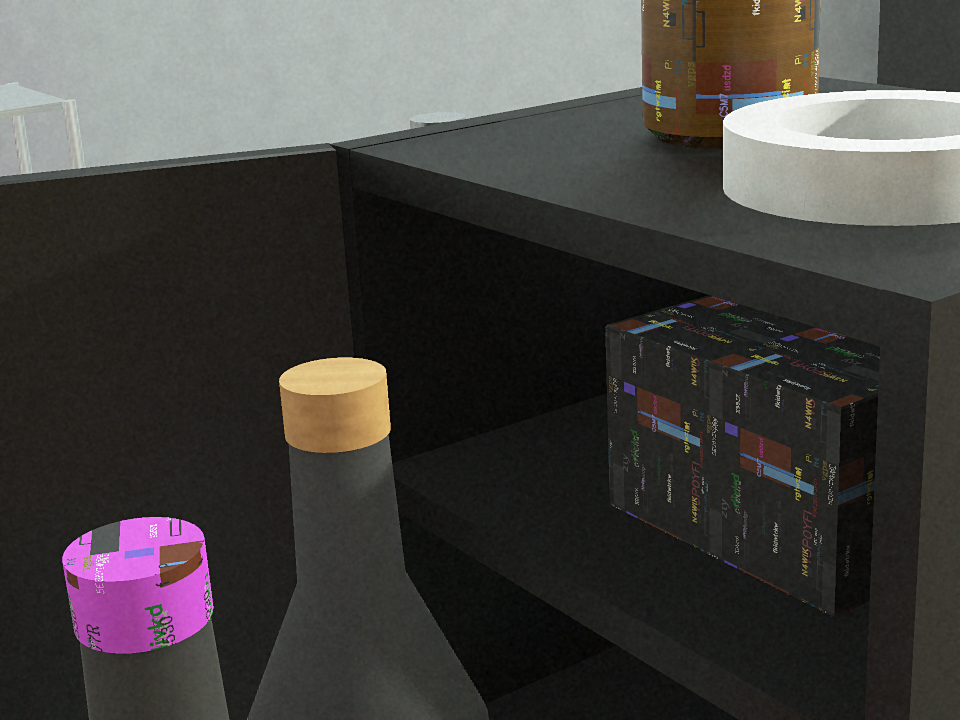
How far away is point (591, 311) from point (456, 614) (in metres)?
0.167

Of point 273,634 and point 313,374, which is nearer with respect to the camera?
point 313,374

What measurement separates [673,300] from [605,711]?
0.215 m

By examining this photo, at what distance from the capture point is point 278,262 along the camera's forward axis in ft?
2.117

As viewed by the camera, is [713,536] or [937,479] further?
[713,536]

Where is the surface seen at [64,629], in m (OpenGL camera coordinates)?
(-0.192, -0.125, -0.675)

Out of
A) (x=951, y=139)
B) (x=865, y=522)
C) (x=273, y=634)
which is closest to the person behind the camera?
(x=951, y=139)

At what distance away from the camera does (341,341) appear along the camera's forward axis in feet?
2.179

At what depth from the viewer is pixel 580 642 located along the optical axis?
0.789 metres

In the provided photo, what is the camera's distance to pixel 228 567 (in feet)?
2.249

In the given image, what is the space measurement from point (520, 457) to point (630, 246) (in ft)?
0.699

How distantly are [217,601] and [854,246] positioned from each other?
37.1 cm

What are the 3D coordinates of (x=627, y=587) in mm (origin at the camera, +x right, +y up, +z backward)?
(57, -87, -561)

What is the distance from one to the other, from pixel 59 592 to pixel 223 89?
2515 mm

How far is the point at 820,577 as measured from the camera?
1.742 feet

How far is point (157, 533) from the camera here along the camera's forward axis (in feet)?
1.050

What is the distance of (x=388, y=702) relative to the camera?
16.37 inches

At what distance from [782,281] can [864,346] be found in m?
0.138

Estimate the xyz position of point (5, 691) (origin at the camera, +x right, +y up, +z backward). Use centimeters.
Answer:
(-22.0, -15.4, -67.7)

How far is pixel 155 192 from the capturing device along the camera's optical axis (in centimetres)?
62.2

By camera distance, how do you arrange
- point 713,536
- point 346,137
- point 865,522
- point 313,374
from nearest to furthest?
point 313,374 < point 865,522 < point 713,536 < point 346,137

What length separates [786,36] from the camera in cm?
57.3
